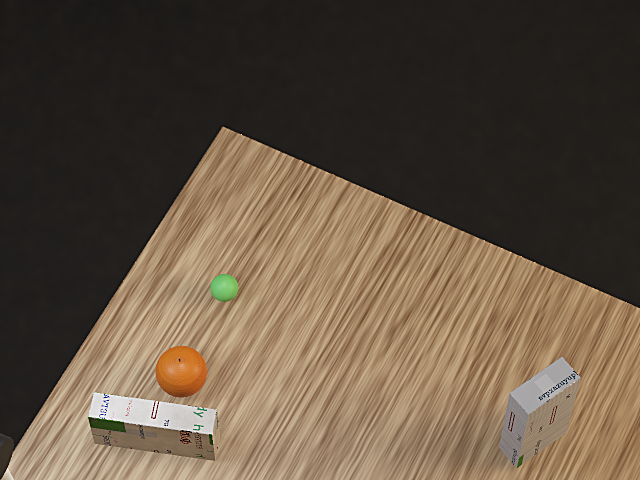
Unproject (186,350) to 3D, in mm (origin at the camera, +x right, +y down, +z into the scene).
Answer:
(-183, 151, 2642)

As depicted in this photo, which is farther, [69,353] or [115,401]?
[69,353]

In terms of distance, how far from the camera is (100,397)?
8.459ft

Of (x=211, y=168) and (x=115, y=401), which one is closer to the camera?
(x=115, y=401)

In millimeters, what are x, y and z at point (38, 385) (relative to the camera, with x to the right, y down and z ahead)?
(-533, 275, 3657)

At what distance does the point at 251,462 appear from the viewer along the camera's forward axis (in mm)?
2626

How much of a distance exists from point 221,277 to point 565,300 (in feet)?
1.61

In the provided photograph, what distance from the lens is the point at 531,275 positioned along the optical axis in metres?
2.77

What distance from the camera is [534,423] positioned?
2.52 m

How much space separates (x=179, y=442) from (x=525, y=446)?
1.515 feet

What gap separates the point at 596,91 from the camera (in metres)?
3.99

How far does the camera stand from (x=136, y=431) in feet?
8.46

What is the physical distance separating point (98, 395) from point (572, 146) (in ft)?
5.31

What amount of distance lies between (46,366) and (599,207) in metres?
1.13

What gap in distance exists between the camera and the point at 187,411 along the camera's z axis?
101.10 inches

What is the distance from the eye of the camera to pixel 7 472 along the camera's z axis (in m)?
2.11

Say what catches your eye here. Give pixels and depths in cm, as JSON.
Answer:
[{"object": "box", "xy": [539, 412], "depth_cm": 249.4}]
